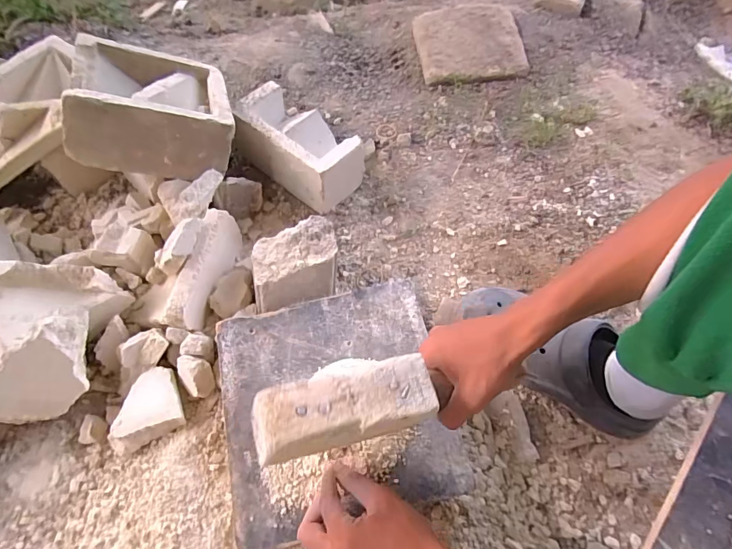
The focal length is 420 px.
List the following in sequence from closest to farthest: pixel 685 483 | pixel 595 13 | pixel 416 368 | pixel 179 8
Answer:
1. pixel 416 368
2. pixel 685 483
3. pixel 595 13
4. pixel 179 8

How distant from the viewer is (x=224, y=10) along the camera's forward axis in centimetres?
127.0

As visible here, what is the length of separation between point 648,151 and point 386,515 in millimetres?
742

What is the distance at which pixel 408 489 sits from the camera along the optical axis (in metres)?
0.425

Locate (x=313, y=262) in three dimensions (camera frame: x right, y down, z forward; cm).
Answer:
(-6.6, -1.6, 53.2)

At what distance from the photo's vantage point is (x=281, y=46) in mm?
855

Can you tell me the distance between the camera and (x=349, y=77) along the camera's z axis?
839 mm

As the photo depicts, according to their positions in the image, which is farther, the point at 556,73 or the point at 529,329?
the point at 556,73

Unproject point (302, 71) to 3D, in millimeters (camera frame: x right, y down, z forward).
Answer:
(-123, -391, 807)

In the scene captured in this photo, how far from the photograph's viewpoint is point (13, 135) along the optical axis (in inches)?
23.98

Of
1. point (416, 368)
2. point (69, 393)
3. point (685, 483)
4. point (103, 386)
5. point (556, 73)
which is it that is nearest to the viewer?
point (416, 368)

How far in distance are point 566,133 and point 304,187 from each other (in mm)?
486

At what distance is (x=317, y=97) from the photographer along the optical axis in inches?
31.26

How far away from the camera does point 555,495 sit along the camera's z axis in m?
0.493

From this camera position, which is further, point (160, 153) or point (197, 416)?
point (160, 153)

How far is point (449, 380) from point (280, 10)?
1.139 metres

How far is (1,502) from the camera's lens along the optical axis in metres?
0.453

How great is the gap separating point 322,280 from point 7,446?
413 mm

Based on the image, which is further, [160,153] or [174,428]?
[160,153]

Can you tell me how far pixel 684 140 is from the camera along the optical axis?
739mm

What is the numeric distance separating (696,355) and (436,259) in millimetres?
366

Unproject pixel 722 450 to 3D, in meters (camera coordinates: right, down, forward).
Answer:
(0.338, 0.167, 0.397)

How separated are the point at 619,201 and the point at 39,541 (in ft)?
2.894
